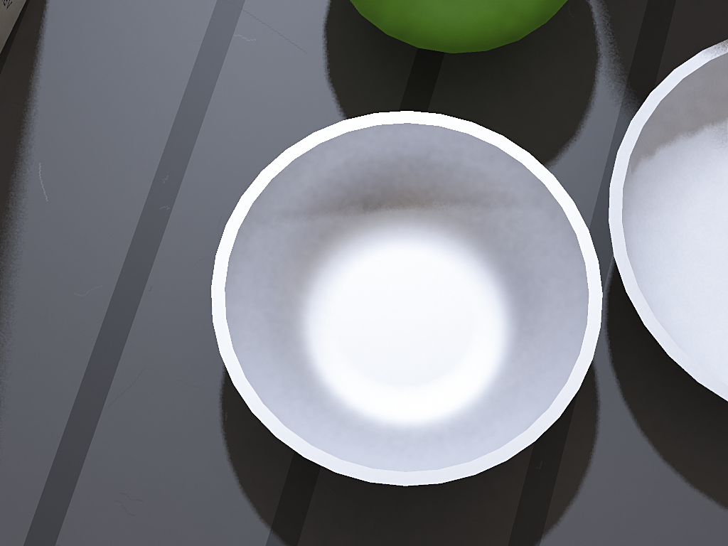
Q1. Estimate the camera's range to the surface at (396, 419).
A1. 34.2 centimeters or so.

Q2. depth from camera for the bowl @ (407, 298)
A2. It's 35.2 centimeters away.

Q3. Distance of the surface at (680, 291) from the lens?
A3. 35.0 centimeters from the camera.

